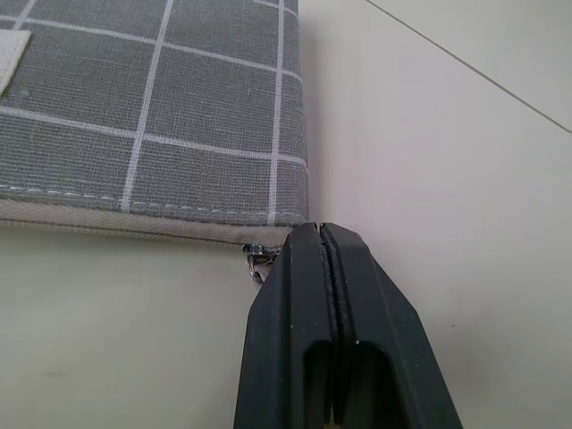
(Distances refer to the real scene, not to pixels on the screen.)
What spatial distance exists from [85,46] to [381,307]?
0.109 meters

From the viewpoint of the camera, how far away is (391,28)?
0.576ft

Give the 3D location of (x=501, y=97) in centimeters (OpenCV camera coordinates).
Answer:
(10.1, -5.3, 16.0)

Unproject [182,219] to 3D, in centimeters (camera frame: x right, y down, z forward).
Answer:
(-2.5, 0.1, 8.9)

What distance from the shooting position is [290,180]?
0.100m

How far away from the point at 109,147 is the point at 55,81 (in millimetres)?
27

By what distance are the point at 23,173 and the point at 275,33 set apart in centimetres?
9.1

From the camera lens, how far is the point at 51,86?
96 millimetres

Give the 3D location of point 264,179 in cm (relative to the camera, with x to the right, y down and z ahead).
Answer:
(-0.5, -1.0, 9.8)

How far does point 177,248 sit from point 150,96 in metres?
0.045

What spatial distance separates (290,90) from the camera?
11.5 centimetres

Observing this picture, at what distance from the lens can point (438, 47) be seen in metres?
0.173

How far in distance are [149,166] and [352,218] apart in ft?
0.210

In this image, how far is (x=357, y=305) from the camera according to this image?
0.063 meters

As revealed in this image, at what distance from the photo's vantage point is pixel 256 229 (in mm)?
93

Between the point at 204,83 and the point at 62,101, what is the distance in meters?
0.040

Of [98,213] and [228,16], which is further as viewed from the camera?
[228,16]

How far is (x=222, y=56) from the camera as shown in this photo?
115 millimetres

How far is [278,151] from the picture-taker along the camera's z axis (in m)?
0.103
